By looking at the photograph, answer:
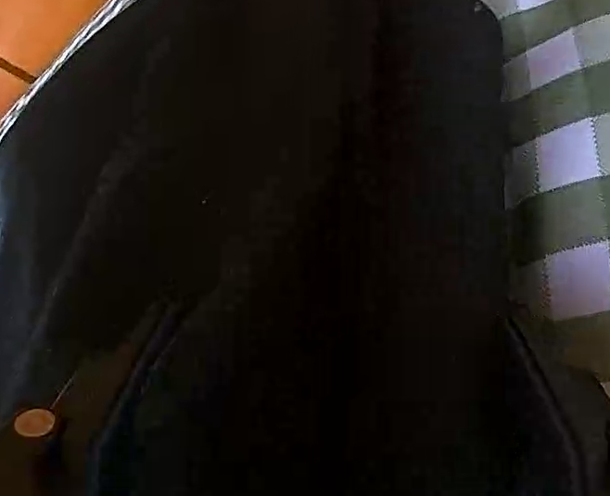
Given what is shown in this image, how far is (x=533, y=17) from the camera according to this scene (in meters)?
0.138

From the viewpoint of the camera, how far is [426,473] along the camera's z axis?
0.092 m

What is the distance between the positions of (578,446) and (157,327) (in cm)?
7.8

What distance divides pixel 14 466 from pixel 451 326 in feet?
0.250

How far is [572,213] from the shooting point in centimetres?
11.4

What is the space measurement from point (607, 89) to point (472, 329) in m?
0.066

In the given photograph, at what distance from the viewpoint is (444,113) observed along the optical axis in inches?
4.65

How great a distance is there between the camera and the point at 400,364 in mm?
100

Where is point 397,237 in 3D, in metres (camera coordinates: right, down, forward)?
(0.018, -0.002, 0.108)

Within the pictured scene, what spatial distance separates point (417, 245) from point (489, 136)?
0.034 meters

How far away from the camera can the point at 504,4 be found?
0.480ft

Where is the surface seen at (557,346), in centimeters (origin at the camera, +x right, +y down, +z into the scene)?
(5.0, 2.1, 10.6)

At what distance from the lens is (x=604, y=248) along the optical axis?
0.107 metres

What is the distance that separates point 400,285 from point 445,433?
2.9cm

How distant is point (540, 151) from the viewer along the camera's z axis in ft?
0.407

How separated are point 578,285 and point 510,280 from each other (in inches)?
0.62

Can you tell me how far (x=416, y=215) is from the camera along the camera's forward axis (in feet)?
0.360

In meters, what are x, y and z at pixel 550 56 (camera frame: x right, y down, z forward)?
(0.063, -0.048, 0.130)
